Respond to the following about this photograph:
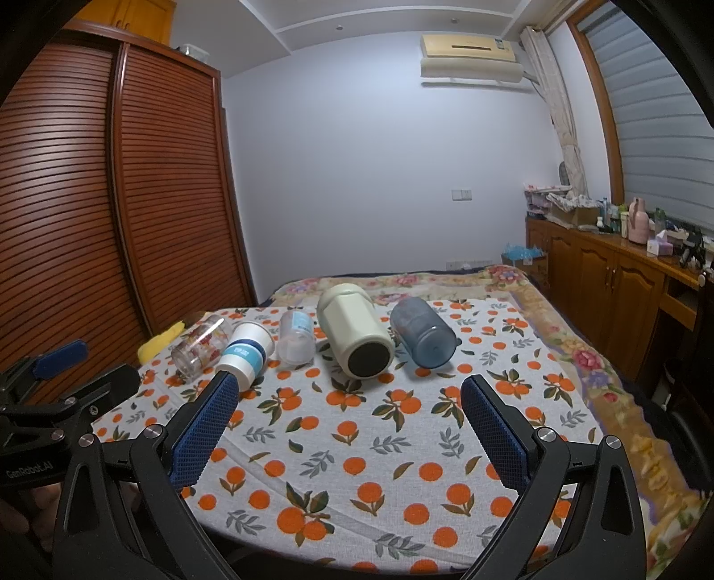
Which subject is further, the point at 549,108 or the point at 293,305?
the point at 549,108

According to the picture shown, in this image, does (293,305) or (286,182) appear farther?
(286,182)

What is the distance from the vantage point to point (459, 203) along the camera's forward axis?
6.805 feet

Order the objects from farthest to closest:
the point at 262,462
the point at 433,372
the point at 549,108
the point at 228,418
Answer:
the point at 549,108, the point at 433,372, the point at 262,462, the point at 228,418

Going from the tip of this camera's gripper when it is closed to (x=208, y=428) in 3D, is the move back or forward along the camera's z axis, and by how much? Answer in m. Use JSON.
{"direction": "back", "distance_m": 0.049}

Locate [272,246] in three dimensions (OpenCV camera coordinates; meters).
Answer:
(-0.710, -0.463, 2.469)

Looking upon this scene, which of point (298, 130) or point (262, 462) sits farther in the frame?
point (298, 130)

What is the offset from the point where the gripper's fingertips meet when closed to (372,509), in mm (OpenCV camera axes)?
(18, 135, 42)

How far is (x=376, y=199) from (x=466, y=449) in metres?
2.186

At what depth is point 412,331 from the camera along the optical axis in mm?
345

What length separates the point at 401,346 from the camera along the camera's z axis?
0.404 metres

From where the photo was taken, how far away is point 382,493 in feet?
0.610

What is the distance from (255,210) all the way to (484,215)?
6.731 ft

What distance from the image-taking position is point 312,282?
5.234 feet

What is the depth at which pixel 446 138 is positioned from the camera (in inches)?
74.63

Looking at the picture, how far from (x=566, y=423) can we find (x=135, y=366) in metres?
1.125

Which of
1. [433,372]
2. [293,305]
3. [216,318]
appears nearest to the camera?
[433,372]

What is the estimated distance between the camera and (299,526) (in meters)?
0.159

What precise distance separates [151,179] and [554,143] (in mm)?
2916

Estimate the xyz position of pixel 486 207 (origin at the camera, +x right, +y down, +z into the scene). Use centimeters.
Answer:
(116.6, -74.7, 203.9)

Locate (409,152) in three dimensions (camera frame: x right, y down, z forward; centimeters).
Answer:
(49.7, -116.8, 199.4)

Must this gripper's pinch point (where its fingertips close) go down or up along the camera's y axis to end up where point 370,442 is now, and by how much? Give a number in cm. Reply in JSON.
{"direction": "down", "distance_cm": 10.8}

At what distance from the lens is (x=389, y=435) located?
249 millimetres

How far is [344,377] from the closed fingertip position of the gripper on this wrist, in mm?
231

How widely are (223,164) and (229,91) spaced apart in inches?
61.49

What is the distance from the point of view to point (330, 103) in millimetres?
1919

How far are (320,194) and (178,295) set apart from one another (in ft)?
5.262
